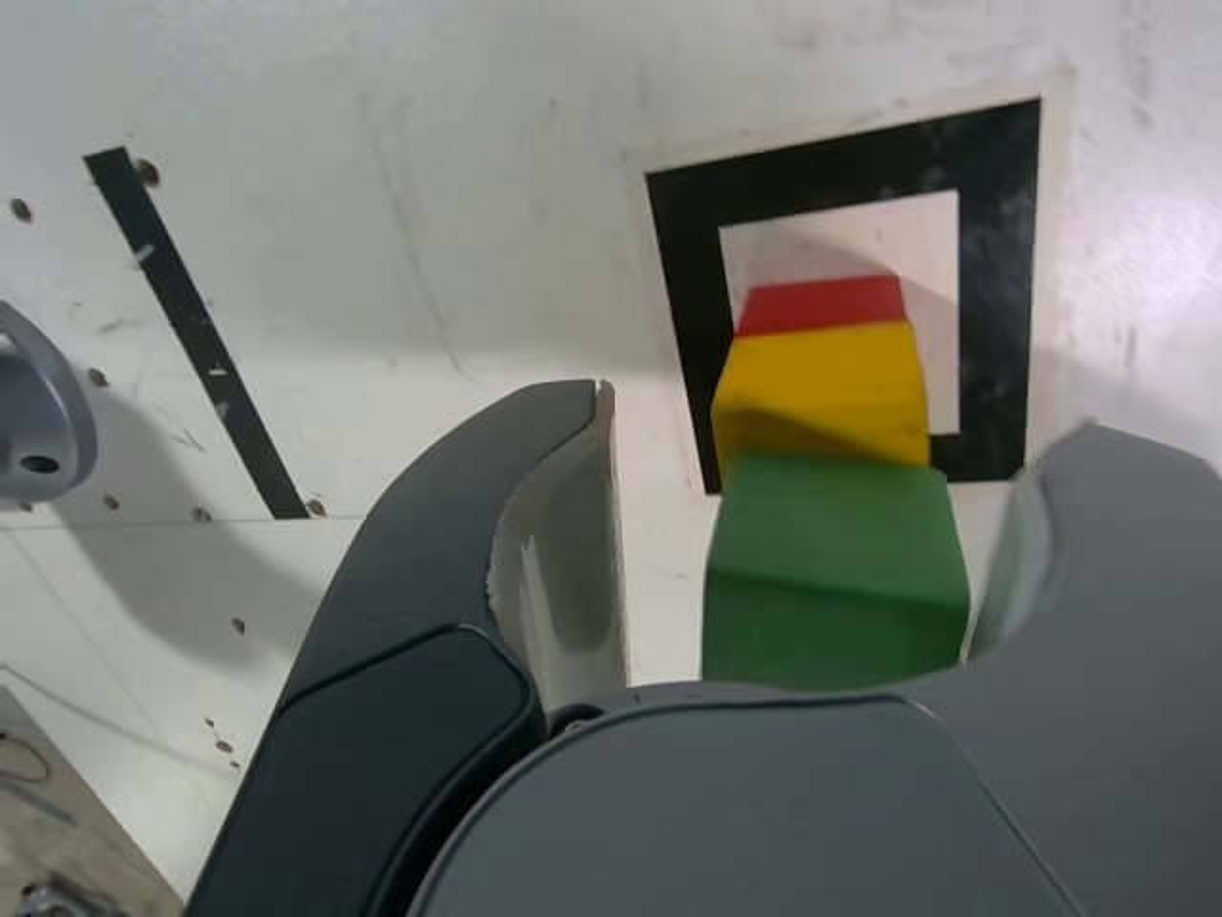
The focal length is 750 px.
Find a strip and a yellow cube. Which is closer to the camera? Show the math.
Strip: at (111, 170), depth: about 25.1 cm
Yellow cube: at (833, 390), depth: about 14.6 cm
Depths: 14.6 < 25.1
Closer to the camera: yellow cube
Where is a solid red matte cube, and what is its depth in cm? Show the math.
Position in the image: (821, 304)
Edges: (743, 312), (901, 297)
Size in pixels = sqrt((901 - 743)^2 + (312 - 297)^2) = 159 px
Actual size: about 3.9 cm
Distance from the camera = focal length * actual size / size in pixels = 750 * 3.9 / 159 = 18.4 cm
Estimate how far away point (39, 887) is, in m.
2.30
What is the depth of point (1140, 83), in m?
0.17
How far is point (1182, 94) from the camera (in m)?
0.17
